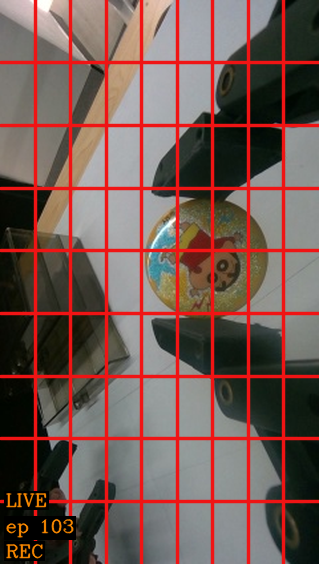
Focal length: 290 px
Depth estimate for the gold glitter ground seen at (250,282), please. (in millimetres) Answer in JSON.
{"estimate_mm": 84}

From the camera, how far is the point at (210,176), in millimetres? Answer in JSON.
{"estimate_mm": 81}

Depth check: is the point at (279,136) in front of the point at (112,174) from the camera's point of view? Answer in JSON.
{"estimate": true}

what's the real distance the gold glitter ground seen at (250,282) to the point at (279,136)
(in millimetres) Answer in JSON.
{"estimate_mm": 39}

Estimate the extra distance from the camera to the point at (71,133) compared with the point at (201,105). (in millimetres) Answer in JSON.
{"estimate_mm": 1298}

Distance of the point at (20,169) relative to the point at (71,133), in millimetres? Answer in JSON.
{"estimate_mm": 352}

